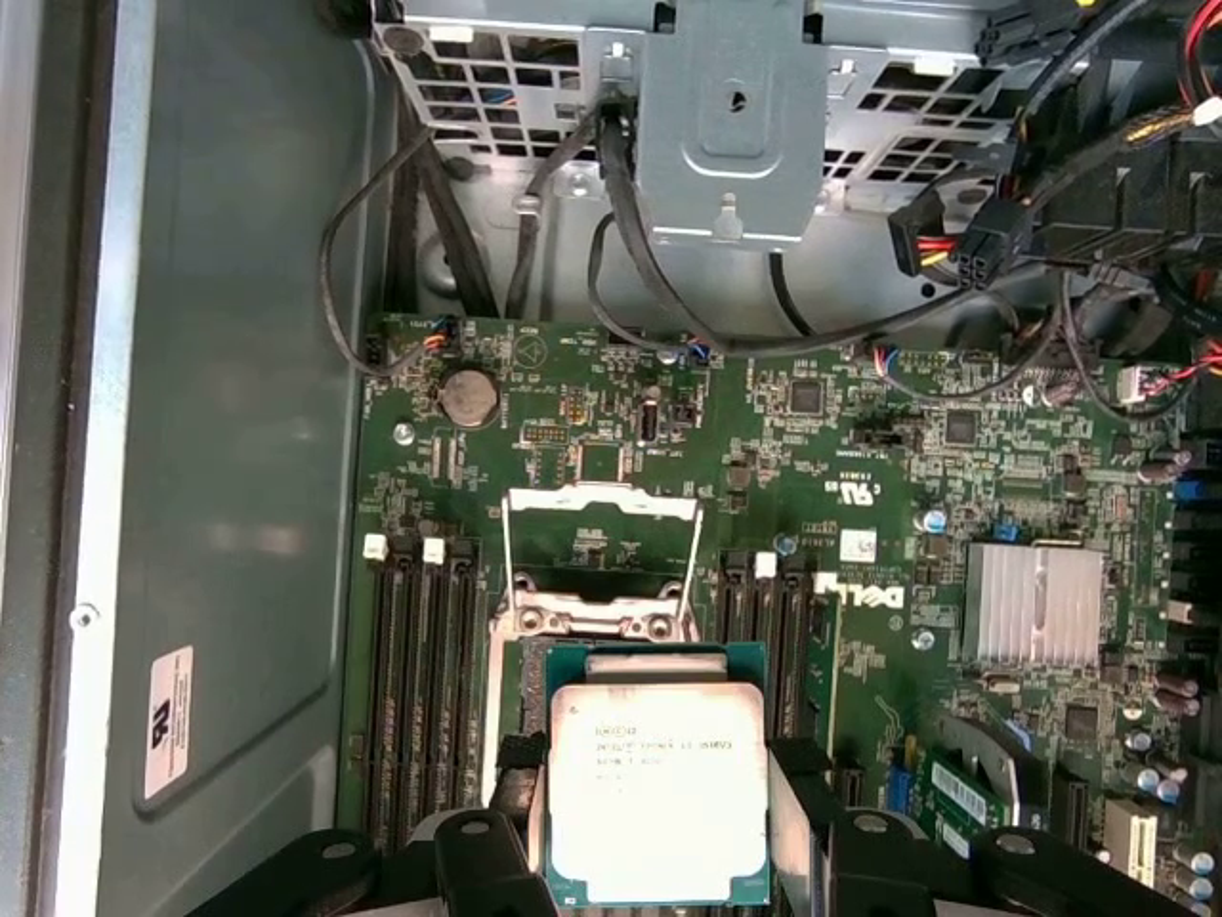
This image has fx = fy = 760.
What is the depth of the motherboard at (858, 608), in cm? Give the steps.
True span ≈ 30.3 cm
Edges: (351, 579), (1171, 627)
Span in pixels = √((1171 − 351)² + (627 − 579)²) = 821 px
Depth = focal length × true span ÷ span in pixels = 760 × 30.3 ÷ 821 = 28.0 cm
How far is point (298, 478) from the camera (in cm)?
23.3
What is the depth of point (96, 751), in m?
0.13
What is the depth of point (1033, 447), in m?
0.28
